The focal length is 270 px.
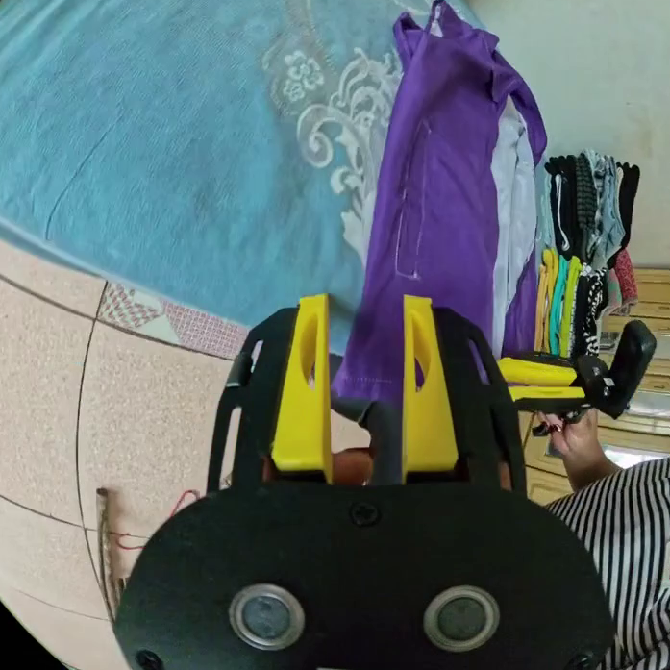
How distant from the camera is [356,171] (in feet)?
0.771

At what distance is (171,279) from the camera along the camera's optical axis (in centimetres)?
17.4

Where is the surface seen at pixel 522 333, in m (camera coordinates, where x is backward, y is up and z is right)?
(-0.593, -0.004, 0.485)

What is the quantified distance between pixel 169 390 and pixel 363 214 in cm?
76.2

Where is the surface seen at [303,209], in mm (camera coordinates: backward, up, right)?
(-207, 103, -28)

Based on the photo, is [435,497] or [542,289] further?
[542,289]

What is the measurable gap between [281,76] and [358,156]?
11.0cm

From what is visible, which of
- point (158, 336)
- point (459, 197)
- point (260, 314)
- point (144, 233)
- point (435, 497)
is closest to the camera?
point (435, 497)

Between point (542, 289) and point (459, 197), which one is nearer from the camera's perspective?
point (459, 197)

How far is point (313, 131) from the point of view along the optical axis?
199 mm

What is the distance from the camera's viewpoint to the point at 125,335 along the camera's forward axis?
2.032 feet

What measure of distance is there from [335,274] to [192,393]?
728 mm

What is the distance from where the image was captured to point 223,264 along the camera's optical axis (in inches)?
7.26

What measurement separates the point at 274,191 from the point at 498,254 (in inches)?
18.10

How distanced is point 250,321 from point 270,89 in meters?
0.201

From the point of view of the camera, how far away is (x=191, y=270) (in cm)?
17.6

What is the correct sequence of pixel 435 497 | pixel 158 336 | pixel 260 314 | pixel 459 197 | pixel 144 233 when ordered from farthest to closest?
pixel 158 336, pixel 459 197, pixel 260 314, pixel 144 233, pixel 435 497

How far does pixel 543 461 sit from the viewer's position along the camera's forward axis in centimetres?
162.2

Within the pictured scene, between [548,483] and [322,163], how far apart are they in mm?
2546

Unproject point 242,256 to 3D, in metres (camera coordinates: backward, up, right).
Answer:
(-0.189, 0.057, -0.069)

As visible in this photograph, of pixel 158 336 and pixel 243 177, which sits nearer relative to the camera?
pixel 243 177

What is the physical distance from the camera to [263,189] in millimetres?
183

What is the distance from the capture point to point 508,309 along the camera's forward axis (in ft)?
1.690
